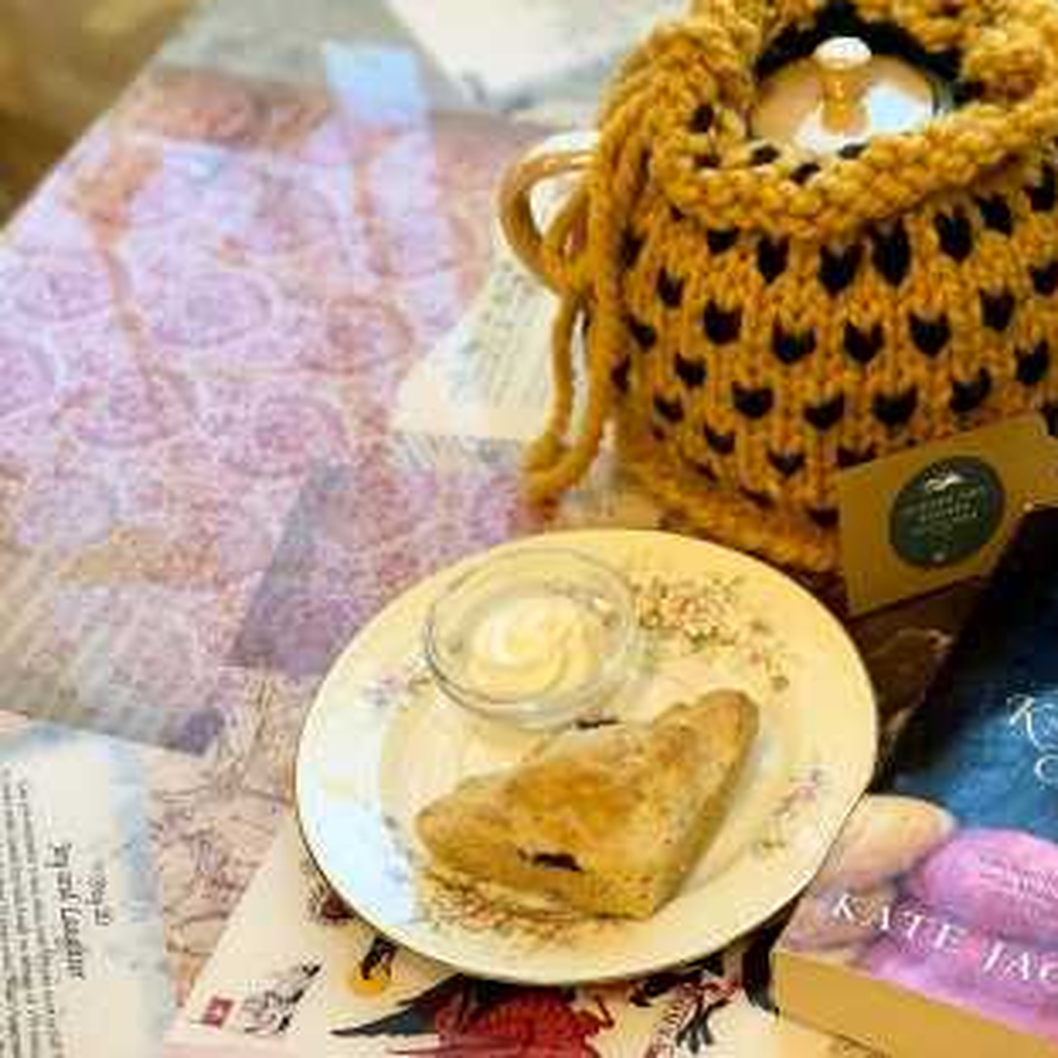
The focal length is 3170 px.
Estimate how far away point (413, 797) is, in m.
1.005
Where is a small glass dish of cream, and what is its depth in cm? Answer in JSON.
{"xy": [535, 634], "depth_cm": 101.5}
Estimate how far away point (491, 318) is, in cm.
119.5
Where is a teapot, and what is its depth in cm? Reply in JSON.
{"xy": [835, 239], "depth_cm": 100.0}
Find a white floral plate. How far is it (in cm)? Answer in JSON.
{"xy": [692, 654], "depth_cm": 104.3}
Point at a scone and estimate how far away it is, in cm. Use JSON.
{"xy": [600, 807], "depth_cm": 95.6}
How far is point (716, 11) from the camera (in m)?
1.044
